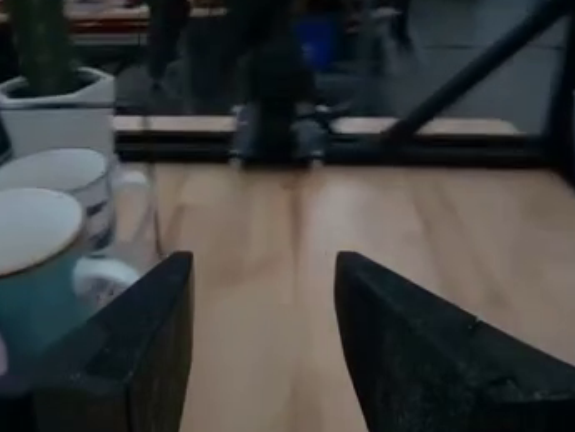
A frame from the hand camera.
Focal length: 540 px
1. Seen from the camera, which is farther off, the spot at (x=415, y=236) or the spot at (x=439, y=431)?
The spot at (x=415, y=236)
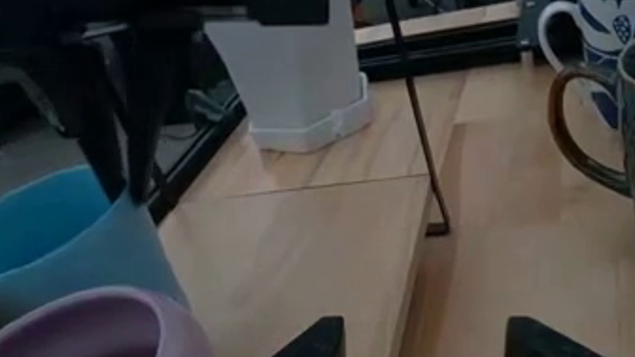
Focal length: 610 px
2. Seen from the camera, which is farther off, the spot at (x=539, y=231) or the spot at (x=146, y=125)?
The spot at (x=539, y=231)
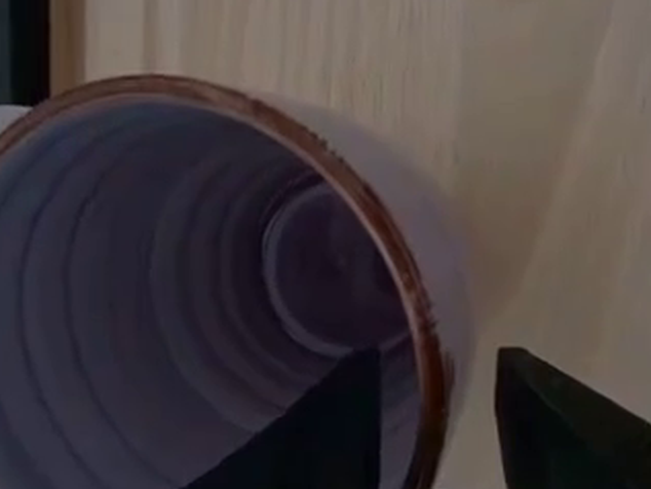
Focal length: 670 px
3. Seen from the camera, which is farther off, the spot at (x=128, y=42) or the spot at (x=239, y=301)?
The spot at (x=128, y=42)
